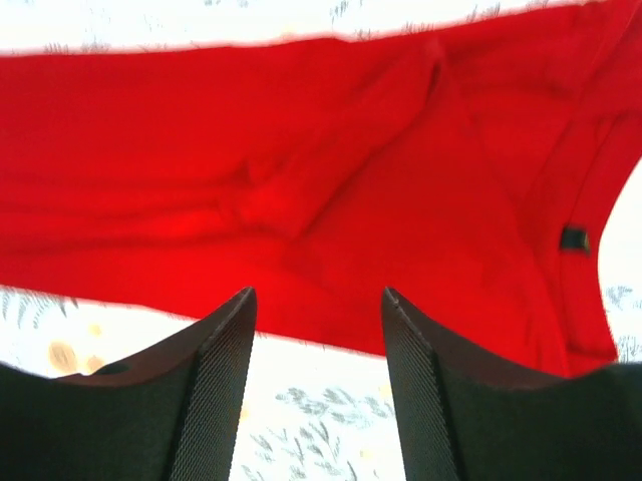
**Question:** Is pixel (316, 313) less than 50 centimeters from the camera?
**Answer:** yes

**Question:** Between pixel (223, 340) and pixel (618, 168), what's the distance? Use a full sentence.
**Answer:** The estimated distance from pixel (618, 168) to pixel (223, 340) is 24.8 centimeters.

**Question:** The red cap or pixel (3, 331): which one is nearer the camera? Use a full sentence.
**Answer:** I don't see a red cap.

